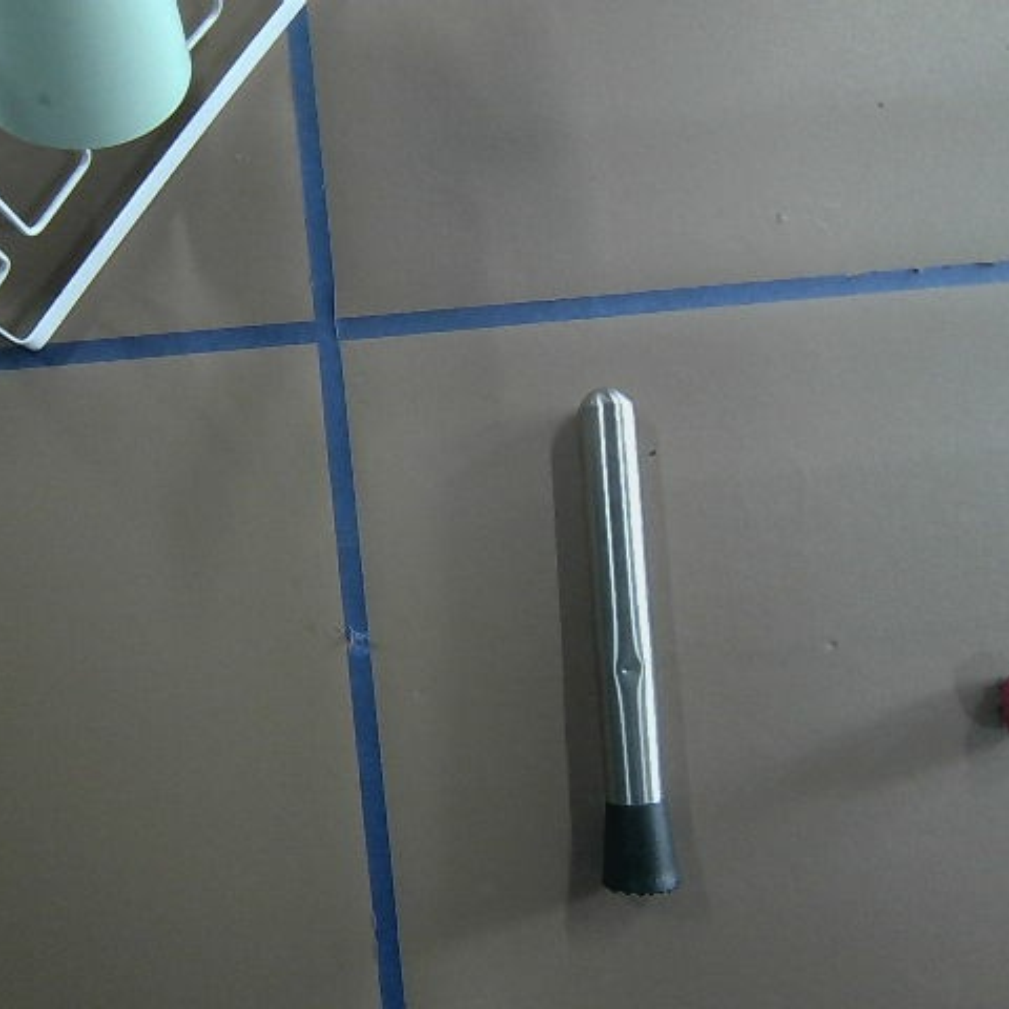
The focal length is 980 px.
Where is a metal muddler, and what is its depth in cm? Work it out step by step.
Position in the image: (642, 856)
Opposite edges: (616, 391), (642, 892)
Apparent span = √((642 - 616)² + (892 - 391)²) = 502 px
Real span ≈ 20.6 cm
Distance = focal length · real span / apparent span = 980 · 20.6 / 502 = 40.2 cm
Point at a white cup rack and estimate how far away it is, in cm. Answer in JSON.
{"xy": [30, 274], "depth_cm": 41.4}
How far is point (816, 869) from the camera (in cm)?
42.4
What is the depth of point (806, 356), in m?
0.44
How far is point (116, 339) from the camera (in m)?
0.42
